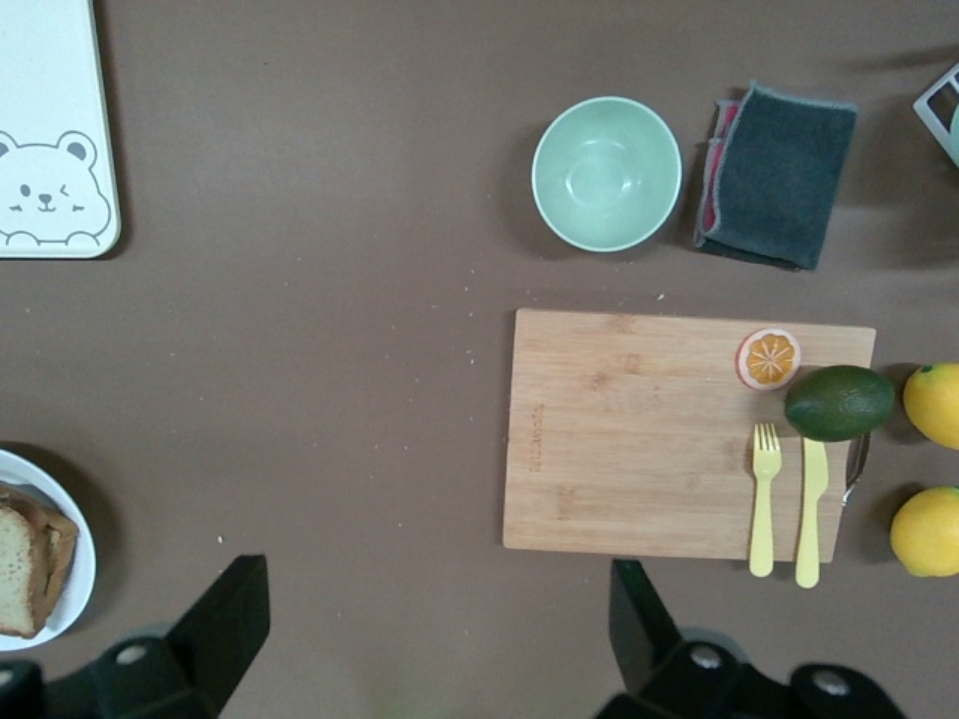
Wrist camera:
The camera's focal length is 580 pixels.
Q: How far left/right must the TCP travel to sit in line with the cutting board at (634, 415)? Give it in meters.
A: right by 0.155 meters
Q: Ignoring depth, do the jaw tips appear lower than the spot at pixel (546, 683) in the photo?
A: no
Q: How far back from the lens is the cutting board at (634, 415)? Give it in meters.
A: approx. 0.540 meters
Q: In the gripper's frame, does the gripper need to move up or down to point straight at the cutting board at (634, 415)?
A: down
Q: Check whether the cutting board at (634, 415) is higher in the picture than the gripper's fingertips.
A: yes
